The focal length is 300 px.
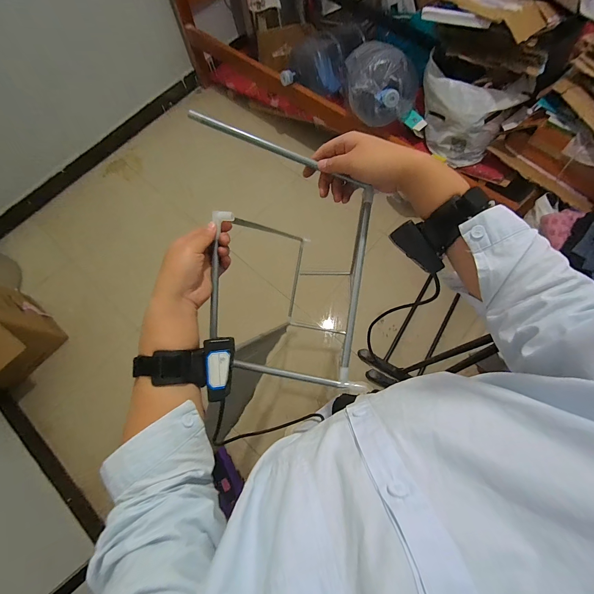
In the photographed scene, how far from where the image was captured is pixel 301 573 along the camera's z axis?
0.177m

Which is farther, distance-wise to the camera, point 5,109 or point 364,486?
point 5,109

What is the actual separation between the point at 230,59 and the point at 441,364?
1836 millimetres

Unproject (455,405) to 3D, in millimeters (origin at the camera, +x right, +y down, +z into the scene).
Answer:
(126, 86, 239)

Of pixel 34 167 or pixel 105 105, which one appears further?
pixel 105 105

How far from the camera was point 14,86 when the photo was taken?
4.615ft

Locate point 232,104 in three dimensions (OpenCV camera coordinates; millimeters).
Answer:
(-379, -1131, 1768)

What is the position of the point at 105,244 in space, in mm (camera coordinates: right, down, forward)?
(-1003, -275, 1572)

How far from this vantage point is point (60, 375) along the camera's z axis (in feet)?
4.382

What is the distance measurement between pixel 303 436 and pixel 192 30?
6.452 feet

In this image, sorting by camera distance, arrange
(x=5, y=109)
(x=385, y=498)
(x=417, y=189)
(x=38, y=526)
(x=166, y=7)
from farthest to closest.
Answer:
(x=166, y=7) → (x=5, y=109) → (x=38, y=526) → (x=417, y=189) → (x=385, y=498)

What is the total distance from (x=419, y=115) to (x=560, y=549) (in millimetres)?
1404

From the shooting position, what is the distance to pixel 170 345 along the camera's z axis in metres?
0.329

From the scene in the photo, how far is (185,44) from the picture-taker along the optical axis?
160.6 cm

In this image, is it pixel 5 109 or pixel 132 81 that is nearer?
pixel 5 109

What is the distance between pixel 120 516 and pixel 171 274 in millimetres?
225

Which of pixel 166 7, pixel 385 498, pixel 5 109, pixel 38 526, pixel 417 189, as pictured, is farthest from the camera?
pixel 166 7

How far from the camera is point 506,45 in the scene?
88.2 centimetres

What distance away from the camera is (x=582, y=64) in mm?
882

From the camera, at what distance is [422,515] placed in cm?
17.9

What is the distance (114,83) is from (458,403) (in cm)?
218.7

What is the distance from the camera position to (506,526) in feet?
0.554

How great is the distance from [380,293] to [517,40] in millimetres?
869
